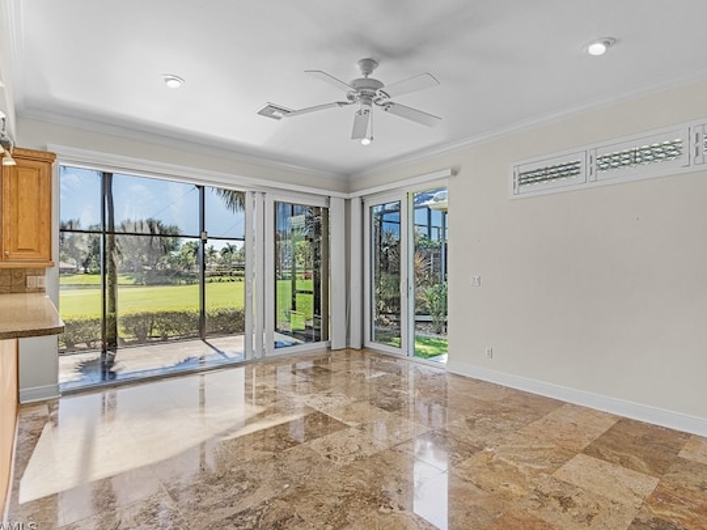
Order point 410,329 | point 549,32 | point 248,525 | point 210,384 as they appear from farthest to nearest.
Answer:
point 410,329, point 210,384, point 549,32, point 248,525

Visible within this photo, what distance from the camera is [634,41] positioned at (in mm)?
2620

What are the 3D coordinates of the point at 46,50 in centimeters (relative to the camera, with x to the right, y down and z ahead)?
(-210, -147, 286)

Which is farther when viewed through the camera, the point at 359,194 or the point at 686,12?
the point at 359,194

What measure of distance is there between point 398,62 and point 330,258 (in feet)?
12.3

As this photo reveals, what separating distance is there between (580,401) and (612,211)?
5.80ft

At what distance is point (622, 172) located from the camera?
3483mm

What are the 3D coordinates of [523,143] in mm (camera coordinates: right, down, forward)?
(1792, -1284, 4230)

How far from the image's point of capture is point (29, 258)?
365 centimetres

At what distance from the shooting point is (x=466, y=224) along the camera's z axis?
480 cm

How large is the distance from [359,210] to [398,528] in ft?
16.0

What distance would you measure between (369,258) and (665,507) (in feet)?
15.3

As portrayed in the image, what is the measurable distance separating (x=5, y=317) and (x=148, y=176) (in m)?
3.24

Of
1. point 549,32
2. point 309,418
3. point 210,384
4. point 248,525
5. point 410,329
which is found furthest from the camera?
point 410,329

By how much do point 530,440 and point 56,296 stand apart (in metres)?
4.46

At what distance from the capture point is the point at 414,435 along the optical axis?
3.09 m

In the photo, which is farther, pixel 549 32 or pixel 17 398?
pixel 17 398

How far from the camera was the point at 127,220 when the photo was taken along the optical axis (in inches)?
249

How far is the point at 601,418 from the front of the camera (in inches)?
134

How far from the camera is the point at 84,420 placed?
3473 millimetres

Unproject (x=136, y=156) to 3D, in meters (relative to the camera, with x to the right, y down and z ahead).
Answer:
(-2.38, -1.20, 4.56)

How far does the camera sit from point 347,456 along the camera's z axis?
2766 mm

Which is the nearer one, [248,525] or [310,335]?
[248,525]
